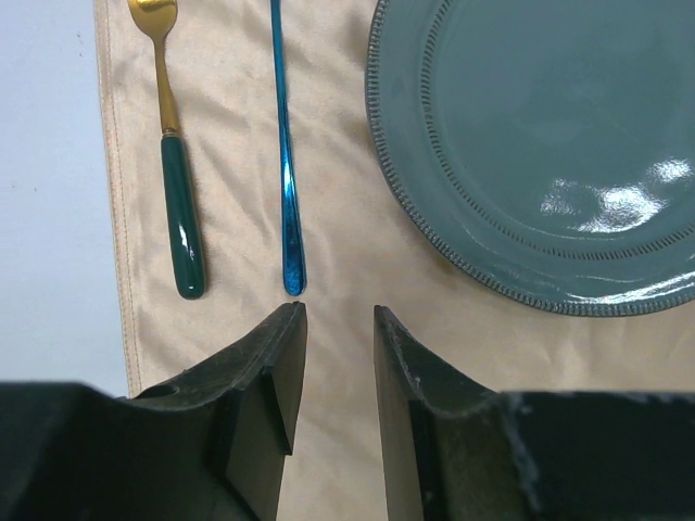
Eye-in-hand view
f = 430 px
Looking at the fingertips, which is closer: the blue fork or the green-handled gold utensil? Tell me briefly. The blue fork.
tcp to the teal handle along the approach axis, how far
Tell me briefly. Still 60 millimeters.
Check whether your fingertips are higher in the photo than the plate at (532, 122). No.
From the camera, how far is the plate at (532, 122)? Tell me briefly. Roughly 204 millimeters.
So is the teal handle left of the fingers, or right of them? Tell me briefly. Easy: left.
